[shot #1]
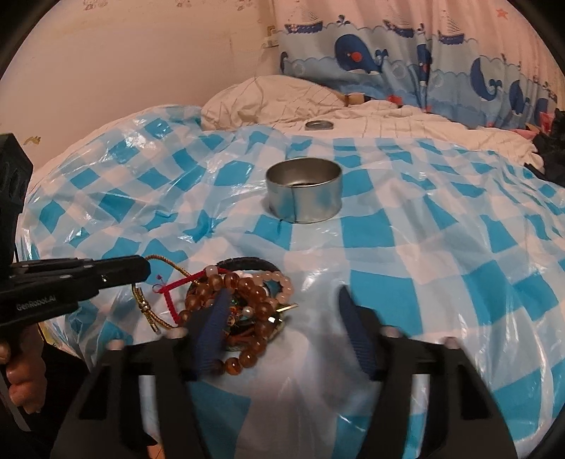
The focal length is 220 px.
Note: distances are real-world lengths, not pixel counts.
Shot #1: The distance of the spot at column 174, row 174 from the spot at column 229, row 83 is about 101.4cm.
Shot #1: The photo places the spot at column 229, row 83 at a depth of 105.4cm.
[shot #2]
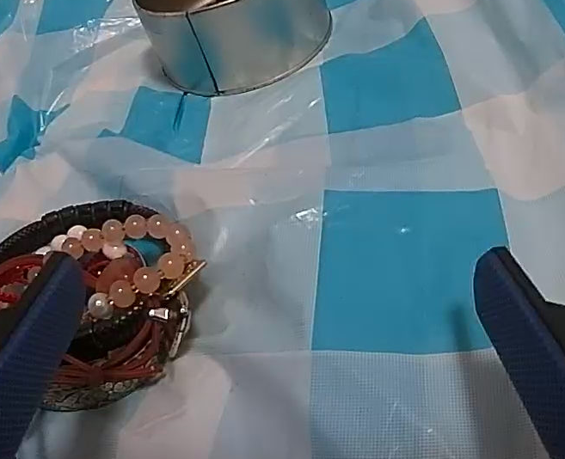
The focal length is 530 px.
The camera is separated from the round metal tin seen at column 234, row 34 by 23.3cm.
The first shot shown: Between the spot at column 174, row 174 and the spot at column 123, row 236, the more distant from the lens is the spot at column 174, row 174.
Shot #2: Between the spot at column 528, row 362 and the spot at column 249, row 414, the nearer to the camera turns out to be the spot at column 528, row 362.
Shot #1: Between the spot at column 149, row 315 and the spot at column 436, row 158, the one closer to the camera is the spot at column 149, row 315.
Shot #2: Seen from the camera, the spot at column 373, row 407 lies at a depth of 13.1cm.
